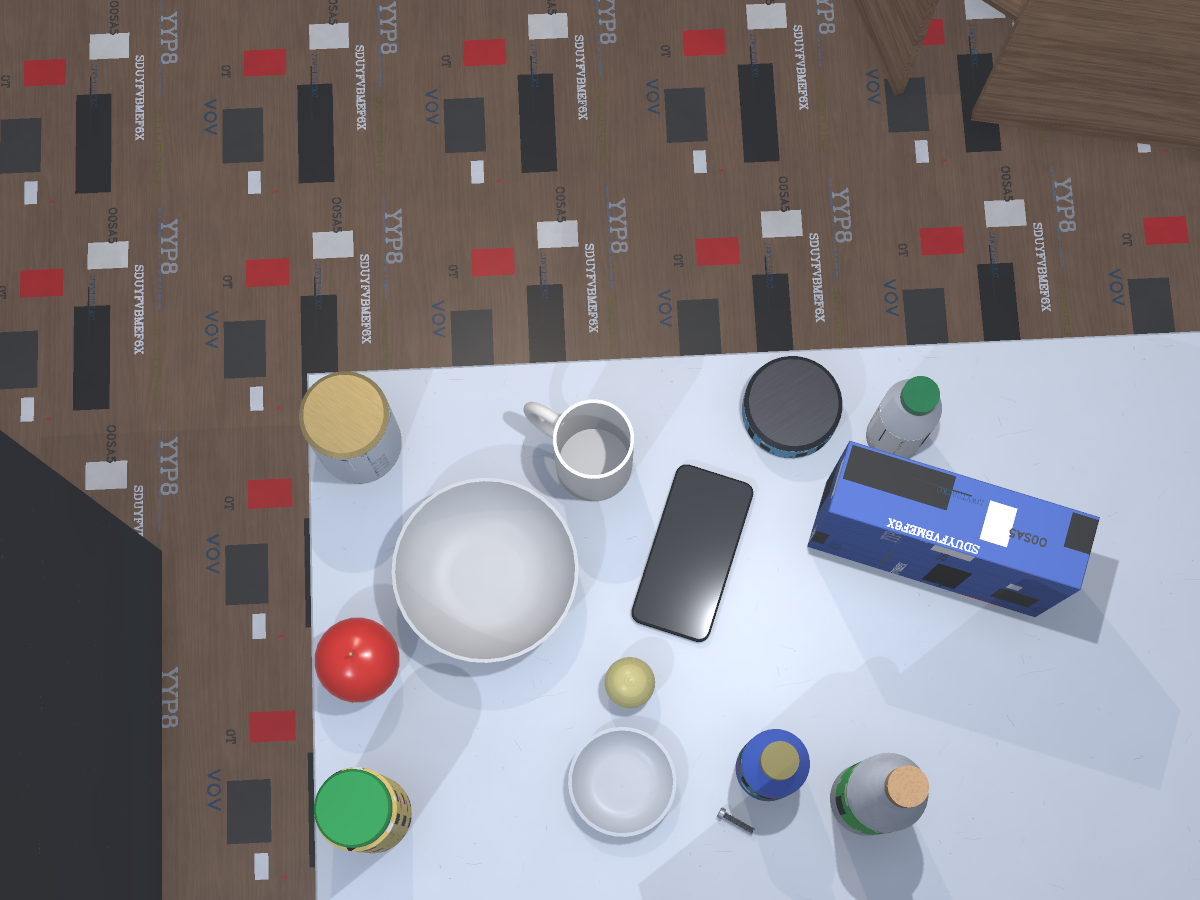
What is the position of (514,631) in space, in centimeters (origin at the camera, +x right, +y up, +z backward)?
(-7.3, -15.4, -163.5)

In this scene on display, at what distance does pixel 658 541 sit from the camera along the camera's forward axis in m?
1.656

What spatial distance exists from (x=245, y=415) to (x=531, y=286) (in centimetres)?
42.9

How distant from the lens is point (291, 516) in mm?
2592

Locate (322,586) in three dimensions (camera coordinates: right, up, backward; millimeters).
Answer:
(-239, -117, -1656)

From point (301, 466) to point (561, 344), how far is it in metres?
0.391

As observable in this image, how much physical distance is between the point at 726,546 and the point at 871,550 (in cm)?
13.1

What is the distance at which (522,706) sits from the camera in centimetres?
163.4

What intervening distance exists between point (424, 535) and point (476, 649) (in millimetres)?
108

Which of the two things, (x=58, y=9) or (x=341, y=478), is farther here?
(x=58, y=9)

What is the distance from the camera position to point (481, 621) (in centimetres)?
164.5

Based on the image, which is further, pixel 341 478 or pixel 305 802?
pixel 305 802

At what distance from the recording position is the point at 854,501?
1.507 metres

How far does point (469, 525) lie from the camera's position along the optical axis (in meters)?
1.660

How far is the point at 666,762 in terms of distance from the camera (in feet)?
5.279

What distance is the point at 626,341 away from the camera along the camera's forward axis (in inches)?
104.12

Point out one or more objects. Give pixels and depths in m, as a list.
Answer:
- box (952,531): 1.501 m
- can (792,407): 1.654 m

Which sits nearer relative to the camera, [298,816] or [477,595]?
[477,595]
